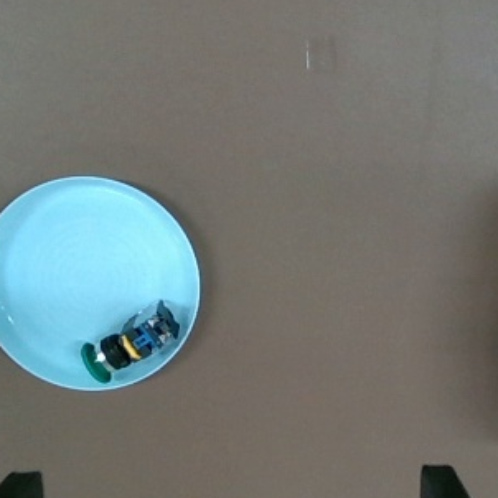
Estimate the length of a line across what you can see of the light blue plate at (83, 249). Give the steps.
Actual size: about 18.3 cm
Edges: (89, 177), (89, 389)
Size in the image = 389 - 177 = 212 px
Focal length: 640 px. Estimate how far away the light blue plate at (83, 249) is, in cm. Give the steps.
Distance from the camera = focal length * actual size / size in the image = 640 * 18.3 / 212 = 55.2 cm
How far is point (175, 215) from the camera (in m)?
0.546
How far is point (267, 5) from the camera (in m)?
0.518
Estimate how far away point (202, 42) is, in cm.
52.0
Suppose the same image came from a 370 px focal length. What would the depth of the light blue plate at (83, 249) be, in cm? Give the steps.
Distance from the camera = focal length * actual size / size in the image = 370 * 18.3 / 212 = 31.9 cm
